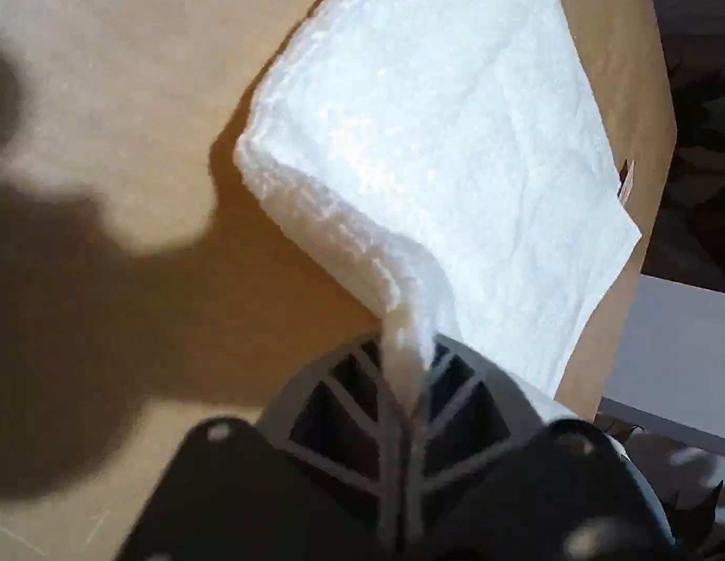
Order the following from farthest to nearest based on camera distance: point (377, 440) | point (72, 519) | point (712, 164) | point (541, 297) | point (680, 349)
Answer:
point (712, 164)
point (680, 349)
point (541, 297)
point (72, 519)
point (377, 440)

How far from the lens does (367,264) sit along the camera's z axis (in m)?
0.116

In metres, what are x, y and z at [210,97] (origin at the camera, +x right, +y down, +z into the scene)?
(-0.044, -0.050, 0.139)

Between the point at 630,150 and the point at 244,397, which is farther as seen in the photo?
the point at 630,150

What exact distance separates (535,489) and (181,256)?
0.115 meters

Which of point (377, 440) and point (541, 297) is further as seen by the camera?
point (541, 297)

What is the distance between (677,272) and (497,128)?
1.105m

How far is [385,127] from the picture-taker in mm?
183

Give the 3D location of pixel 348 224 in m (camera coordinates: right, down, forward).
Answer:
(-0.004, -0.013, 0.121)

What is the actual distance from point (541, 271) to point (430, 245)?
0.413 ft

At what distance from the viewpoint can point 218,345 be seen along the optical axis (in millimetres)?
168

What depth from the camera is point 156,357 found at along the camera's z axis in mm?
152

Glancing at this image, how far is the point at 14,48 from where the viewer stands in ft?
0.333

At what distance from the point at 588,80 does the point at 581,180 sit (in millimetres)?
76

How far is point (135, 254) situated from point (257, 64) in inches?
2.56

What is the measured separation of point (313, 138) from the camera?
160mm

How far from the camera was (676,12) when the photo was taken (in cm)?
93.8

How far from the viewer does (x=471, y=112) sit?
0.714 ft

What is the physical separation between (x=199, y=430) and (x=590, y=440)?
61mm

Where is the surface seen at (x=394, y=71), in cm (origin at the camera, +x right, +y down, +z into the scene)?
(1.1, -7.6, 17.9)

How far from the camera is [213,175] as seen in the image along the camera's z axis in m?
0.148

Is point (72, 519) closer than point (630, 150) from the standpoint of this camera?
Yes

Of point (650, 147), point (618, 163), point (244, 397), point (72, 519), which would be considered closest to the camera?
point (72, 519)
